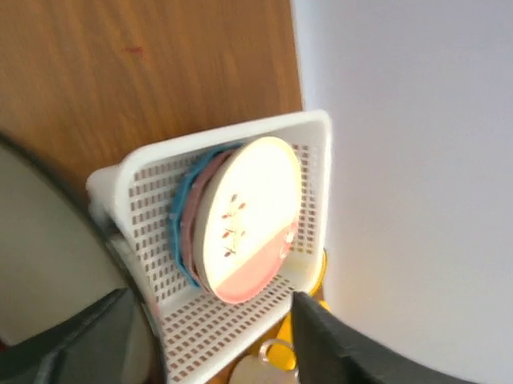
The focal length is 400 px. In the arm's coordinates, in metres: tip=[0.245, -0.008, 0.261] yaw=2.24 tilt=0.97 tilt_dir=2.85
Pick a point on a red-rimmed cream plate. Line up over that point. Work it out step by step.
Red-rimmed cream plate: pixel (8, 252)
Going straight down, the gripper lands at: (102, 253)
Gap right in the picture ~ -0.016 m
Gap up in the picture ~ -0.013 m
Picture right, in the arm's axes = (cos(yaw), sin(yaw)) = (cos(2.24), sin(2.24)) = (-0.620, 0.784)
Picture up, in the arm's axes = (-sin(yaw), cos(yaw)) = (-0.784, -0.620)
Move = gap right * picture right + gap up * picture up = -0.016 * (-0.620, 0.784) + (-0.013) * (-0.784, -0.620) = (0.020, -0.004) m
New position = tip + move = (0.245, -0.008) + (0.020, -0.004) = (0.265, -0.012) m
Length of the move = sqrt(0.020**2 + (-0.004)**2) = 0.02040 m
Lined up before moving (within 0.02 m)? 0.02040 >= 0.02, so no
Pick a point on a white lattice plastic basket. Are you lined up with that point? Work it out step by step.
White lattice plastic basket: pixel (208, 332)
Going straight down, the gripper lands at: (102, 253)
Gap right in the picture ~ 0.206 m
Gap up in the picture ~ -0.202 m
Picture right, in the arm's axes = (cos(yaw), sin(yaw)) = (cos(2.24), sin(2.24)) = (-0.620, 0.784)
Picture up, in the arm's axes = (-sin(yaw), cos(yaw)) = (-0.784, -0.620)
Move = gap right * picture right + gap up * picture up = 0.206 * (-0.620, 0.784) + (-0.202) * (-0.784, -0.620) = (0.031, 0.287) m
New position = tip + move = (0.245, -0.008) + (0.031, 0.287) = (0.276, 0.279) m
Length of the move = sqrt(0.031**2 + 0.287**2) = 0.289 m
Lined up (within 0.02 m)? 0.289 >= 0.02, so no
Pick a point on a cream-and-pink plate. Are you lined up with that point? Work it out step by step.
Cream-and-pink plate: pixel (247, 216)
Going straight down, the gripper lands at: (102, 253)
Gap right in the picture ~ 0.268 m
Gap up in the picture ~ -0.068 m (measured in the arm's xy plane; from this camera angle, the point appears above the landing spot)
Picture right, in the arm's axes = (cos(yaw), sin(yaw)) = (cos(2.24), sin(2.24)) = (-0.620, 0.784)
Picture up, in the arm's axes = (-sin(yaw), cos(yaw)) = (-0.784, -0.620)
Move = gap right * picture right + gap up * picture up = 0.268 * (-0.620, 0.784) + (-0.068) * (-0.784, -0.620) = (-0.113, 0.252) m
New position = tip + move = (0.245, -0.008) + (-0.113, 0.252) = (0.132, 0.244) m
Length of the move = sqrt((-0.113)**2 + 0.252**2) = 0.276 m
Lined up (within 0.02 m)? 0.276 >= 0.02, so no
